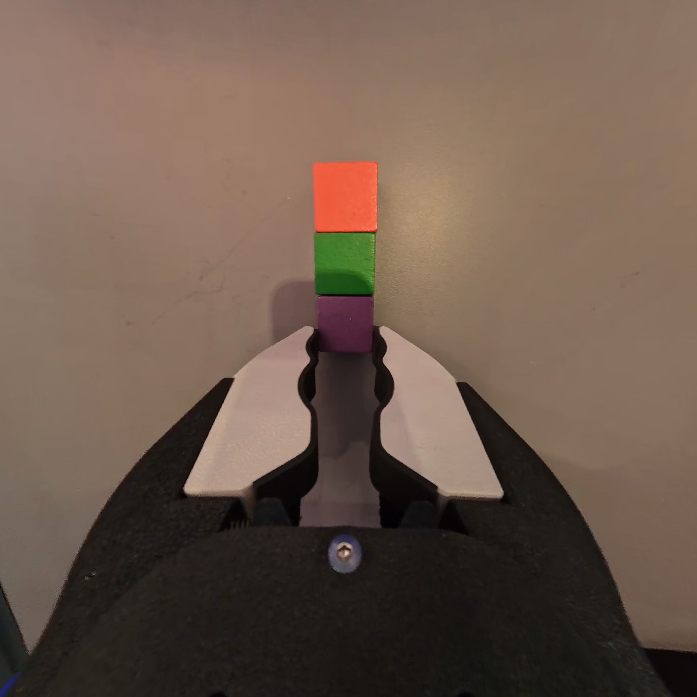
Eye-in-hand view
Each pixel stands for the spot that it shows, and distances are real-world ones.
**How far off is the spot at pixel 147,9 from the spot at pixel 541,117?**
17 cm.

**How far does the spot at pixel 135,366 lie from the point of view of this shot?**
17 cm.

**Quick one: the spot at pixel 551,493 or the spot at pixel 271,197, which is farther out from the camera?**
The spot at pixel 271,197.

